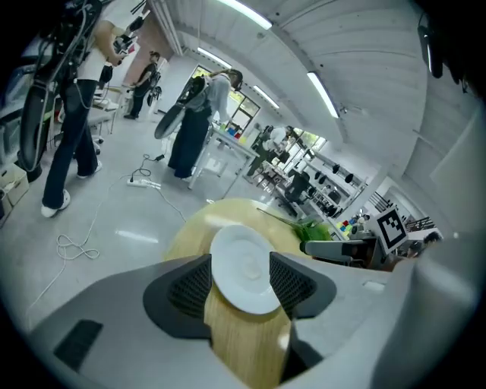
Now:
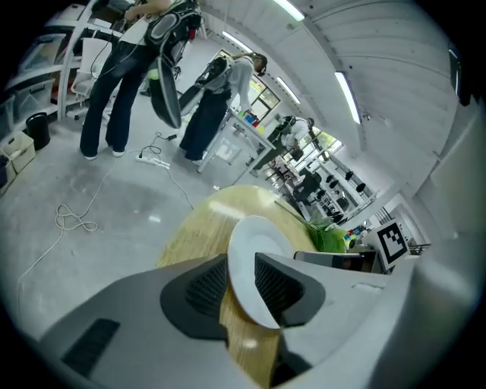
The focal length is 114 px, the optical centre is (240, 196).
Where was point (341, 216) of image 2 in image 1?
[335, 208]
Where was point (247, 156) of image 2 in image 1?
[234, 166]
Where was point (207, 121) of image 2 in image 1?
[192, 139]
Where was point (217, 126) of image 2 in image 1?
[202, 142]
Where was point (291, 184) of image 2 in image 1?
[282, 186]
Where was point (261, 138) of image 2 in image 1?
[244, 149]
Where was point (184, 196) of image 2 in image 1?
[179, 214]
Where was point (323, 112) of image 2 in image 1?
[302, 112]
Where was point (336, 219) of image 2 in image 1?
[331, 213]
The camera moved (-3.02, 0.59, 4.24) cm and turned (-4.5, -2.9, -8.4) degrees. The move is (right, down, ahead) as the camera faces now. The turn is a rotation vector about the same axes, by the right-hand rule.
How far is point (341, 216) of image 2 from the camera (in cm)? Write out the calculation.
Same point in image 1: (335, 208)
Lens distortion: too large to triangulate
Estimated depth ~ 204.3 cm
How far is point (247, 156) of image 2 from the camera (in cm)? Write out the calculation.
Same point in image 1: (234, 166)
Lens distortion: small
Corrected for the turn = (234, 166) rotated by (4.5, 2.9, 8.4) degrees = (245, 156)
Shift in x = 245 - 247 = -2 px, too small to triangulate
Estimated depth ~ 312.5 cm
